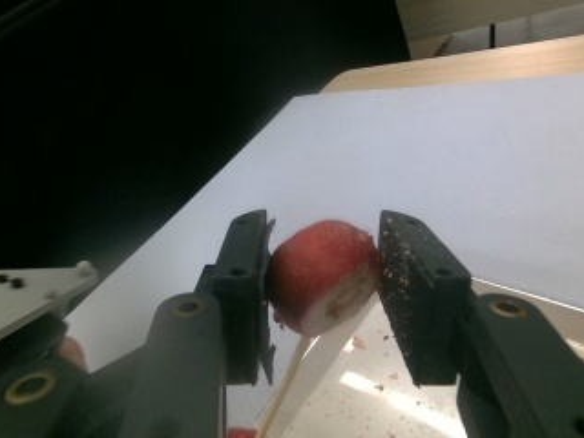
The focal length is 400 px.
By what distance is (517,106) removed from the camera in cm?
32.9

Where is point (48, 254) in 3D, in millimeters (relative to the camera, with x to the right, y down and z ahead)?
(-578, 84, 931)

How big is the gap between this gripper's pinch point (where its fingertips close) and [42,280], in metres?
0.114

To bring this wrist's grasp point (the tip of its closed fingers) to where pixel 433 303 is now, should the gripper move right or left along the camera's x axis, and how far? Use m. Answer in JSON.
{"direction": "right", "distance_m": 0.018}

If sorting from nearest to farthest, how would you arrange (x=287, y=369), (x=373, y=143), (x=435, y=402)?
1. (x=435, y=402)
2. (x=287, y=369)
3. (x=373, y=143)

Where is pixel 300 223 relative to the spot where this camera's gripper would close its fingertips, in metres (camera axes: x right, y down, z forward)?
(0.000, -0.002, 0.252)

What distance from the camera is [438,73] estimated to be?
48.1 cm

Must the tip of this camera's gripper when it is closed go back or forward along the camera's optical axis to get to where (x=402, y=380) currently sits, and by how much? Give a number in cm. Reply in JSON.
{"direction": "forward", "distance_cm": 9.7}

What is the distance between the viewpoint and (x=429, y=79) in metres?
0.483

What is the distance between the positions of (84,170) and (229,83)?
41.3 cm

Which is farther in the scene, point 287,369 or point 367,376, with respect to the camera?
point 287,369

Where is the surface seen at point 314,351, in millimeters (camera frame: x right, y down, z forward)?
(13, 78, 234)

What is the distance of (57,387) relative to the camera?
0.053 m

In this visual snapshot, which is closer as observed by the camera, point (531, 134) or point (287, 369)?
point (287, 369)

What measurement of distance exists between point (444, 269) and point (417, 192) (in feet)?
0.832

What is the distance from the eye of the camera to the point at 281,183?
43.7 cm

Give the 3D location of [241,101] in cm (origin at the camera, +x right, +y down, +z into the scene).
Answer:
(-13.2, -31.0, 104.3)

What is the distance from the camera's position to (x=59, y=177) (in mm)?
904

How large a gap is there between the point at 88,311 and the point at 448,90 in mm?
459

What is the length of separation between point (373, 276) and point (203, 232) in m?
0.368

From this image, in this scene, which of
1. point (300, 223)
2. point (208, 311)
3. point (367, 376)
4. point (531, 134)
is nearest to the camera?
point (208, 311)

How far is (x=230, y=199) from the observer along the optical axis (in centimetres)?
47.1

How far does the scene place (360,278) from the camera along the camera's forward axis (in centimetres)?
9.2

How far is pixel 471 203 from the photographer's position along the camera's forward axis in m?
0.279

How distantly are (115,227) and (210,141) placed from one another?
322 mm

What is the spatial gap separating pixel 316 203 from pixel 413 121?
12.9 cm
